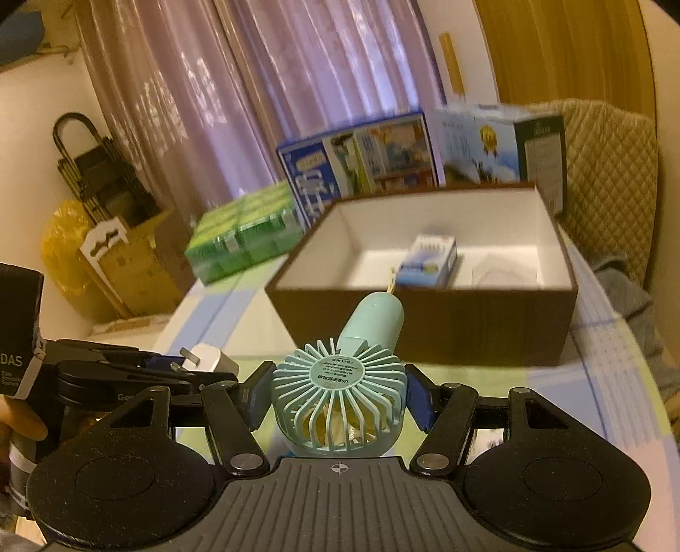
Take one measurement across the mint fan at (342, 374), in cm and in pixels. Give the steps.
Real size ≈ 5.3 cm
Edges: (273, 376), (405, 373)
Apparent size = √((405 - 273)² + (376 - 373)²) = 132 px
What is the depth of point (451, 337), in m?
0.317
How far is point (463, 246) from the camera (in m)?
0.506
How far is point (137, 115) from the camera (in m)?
1.385
